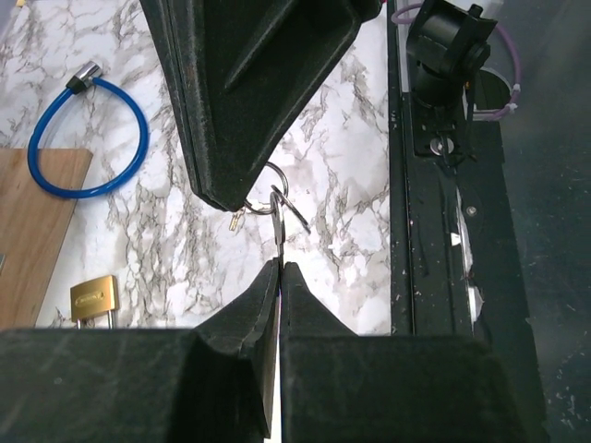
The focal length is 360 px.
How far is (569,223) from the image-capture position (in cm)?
43.0

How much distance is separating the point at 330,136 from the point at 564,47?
1.223ft

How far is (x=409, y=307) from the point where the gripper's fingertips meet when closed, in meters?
0.309

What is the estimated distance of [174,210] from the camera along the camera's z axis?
0.497 m

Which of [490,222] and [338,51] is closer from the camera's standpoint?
[338,51]

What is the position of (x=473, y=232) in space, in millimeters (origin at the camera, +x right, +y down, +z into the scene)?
(214, 8, 439)

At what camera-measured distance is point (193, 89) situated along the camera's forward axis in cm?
10.5

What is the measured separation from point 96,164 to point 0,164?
0.151 m

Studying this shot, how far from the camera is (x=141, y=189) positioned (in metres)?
0.516

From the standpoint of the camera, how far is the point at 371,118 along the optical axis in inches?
20.44

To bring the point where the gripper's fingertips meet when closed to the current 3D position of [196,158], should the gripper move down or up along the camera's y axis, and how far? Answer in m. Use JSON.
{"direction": "up", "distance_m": 0.040}

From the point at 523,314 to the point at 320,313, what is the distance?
0.399 meters

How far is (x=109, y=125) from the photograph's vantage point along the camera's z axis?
0.567 m

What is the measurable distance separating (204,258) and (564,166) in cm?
47.7

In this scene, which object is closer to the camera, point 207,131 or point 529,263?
point 207,131

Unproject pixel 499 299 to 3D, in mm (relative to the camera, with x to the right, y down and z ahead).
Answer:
(228, 83, 406)

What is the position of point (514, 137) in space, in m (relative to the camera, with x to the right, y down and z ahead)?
(0.291, -0.118, 0.481)

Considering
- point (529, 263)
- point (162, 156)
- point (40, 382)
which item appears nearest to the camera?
point (40, 382)

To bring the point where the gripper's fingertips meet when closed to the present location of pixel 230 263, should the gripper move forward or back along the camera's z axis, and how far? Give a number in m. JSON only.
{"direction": "forward", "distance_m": 0.310}

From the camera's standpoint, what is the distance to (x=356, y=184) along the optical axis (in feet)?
1.580

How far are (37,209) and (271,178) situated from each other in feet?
1.103

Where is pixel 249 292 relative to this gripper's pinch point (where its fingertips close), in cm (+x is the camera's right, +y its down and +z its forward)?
(-0.8, 0.1, -4.1)

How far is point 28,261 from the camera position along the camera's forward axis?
0.479m

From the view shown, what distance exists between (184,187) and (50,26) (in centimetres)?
47.8

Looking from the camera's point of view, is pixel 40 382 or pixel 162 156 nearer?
pixel 40 382

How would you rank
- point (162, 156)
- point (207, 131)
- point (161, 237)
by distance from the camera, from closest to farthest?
1. point (207, 131)
2. point (161, 237)
3. point (162, 156)

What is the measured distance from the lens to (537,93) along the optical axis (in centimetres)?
50.3
